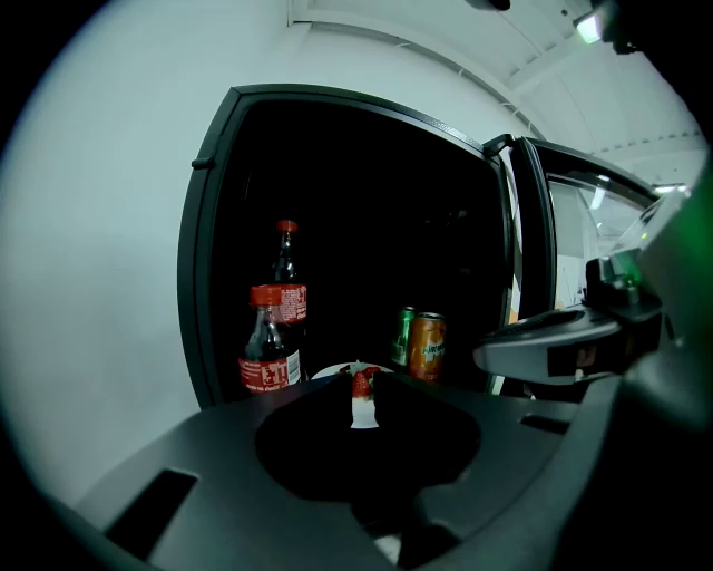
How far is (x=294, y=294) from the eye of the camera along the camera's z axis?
0.182m

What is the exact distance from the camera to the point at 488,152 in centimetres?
15.9

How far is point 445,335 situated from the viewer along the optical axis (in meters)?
0.234

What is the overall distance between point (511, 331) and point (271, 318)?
0.626ft

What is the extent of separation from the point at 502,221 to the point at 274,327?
0.292m

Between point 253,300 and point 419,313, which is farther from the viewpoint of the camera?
point 419,313

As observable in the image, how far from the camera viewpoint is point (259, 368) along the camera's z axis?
0.115 m

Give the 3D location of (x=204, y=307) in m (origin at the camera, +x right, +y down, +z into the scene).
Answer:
(-0.112, 0.015, 0.097)

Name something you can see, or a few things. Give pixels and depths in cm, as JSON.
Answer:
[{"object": "fridge", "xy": [212, 258], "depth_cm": 9.9}]

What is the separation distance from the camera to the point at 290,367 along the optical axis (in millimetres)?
131

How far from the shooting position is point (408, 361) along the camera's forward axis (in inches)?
10.52

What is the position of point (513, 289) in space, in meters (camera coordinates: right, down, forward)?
(0.209, 0.004, 0.180)

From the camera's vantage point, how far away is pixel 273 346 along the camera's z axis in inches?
4.94

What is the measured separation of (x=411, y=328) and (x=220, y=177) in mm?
296

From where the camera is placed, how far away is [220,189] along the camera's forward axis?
0.314 ft

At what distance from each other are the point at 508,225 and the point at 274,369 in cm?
31.1
